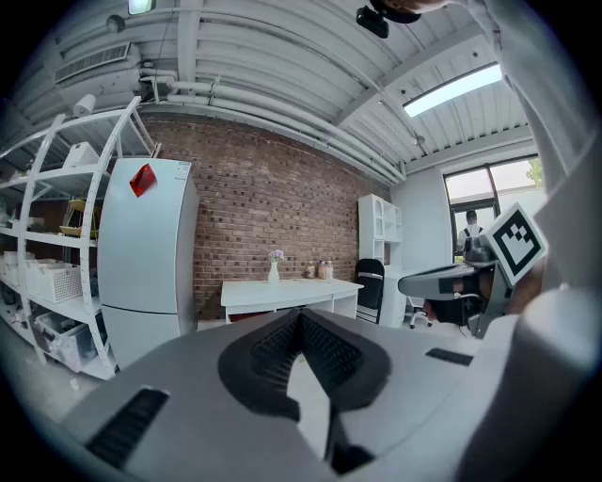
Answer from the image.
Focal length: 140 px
Measured in 3D, the distance from point column 329, row 340 to point column 277, row 291 is 105 cm.
When point column 277, row 291 and point column 314, row 130 are compared by camera distance, the farther is point column 314, row 130.
By my estimate, point column 329, row 340 is 7 cm from the camera.
The depth of point column 305, row 193 is 170 cm.
In camera coordinates, point column 376, row 341 has a depth of 6 cm.
Of point column 204, row 139 and point column 371, row 118, the more distant from the viewpoint is point column 371, row 118.
